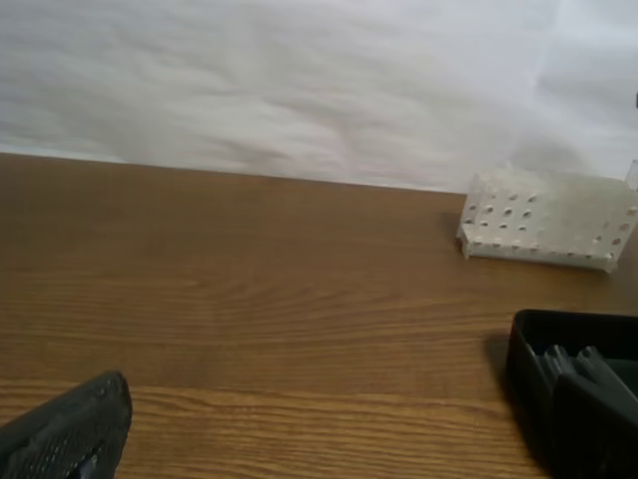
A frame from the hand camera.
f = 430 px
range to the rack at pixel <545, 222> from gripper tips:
17.3 in
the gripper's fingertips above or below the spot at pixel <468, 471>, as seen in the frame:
above
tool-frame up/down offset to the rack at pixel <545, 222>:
down: 4.6 in
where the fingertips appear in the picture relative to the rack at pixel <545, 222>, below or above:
below
